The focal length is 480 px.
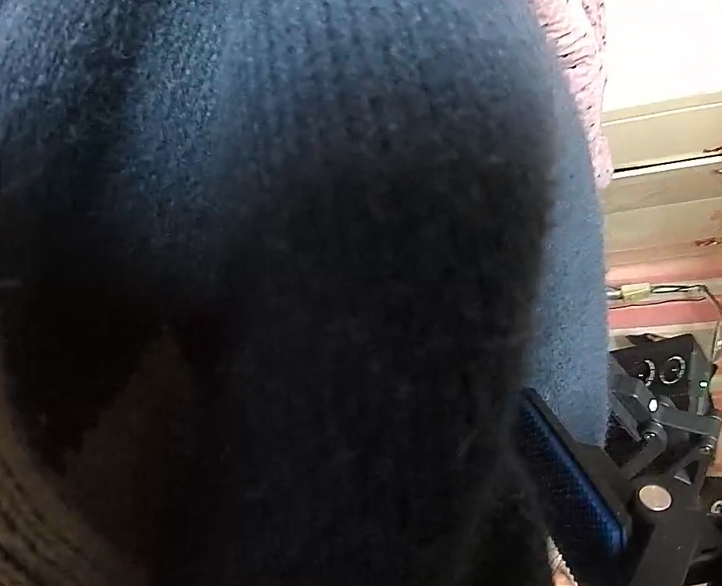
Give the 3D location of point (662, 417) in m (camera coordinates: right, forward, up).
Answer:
(0.136, 0.181, -0.057)

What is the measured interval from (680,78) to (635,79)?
146 mm

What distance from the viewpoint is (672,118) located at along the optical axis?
117.4cm

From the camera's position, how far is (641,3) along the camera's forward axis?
1.162 metres

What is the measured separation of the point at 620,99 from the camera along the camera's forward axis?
117.5cm

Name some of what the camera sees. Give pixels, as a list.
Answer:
- navy knitted garment (238,153)

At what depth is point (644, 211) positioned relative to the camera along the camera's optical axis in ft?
5.785

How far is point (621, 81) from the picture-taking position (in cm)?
117.8

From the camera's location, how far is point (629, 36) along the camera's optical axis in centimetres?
117.6

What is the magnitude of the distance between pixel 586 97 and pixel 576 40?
0.136 meters

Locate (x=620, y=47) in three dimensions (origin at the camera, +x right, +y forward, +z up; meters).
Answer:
(0.826, 1.190, 0.723)

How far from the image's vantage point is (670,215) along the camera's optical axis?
1775 mm

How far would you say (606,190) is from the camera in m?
1.633
